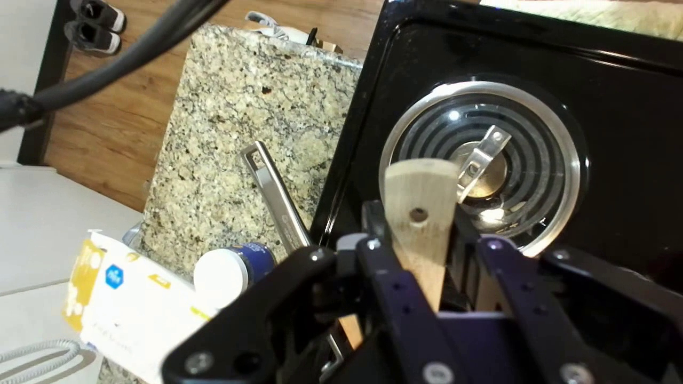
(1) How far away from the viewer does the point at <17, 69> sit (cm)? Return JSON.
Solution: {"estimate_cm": 157}
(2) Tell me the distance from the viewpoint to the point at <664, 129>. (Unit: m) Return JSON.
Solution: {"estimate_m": 0.33}
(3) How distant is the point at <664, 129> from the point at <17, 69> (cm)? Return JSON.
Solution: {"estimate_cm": 206}
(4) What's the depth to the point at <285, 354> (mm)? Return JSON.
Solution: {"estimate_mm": 100}
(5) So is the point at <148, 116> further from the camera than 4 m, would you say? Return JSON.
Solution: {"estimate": false}
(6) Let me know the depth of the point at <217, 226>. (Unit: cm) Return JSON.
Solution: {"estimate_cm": 54}
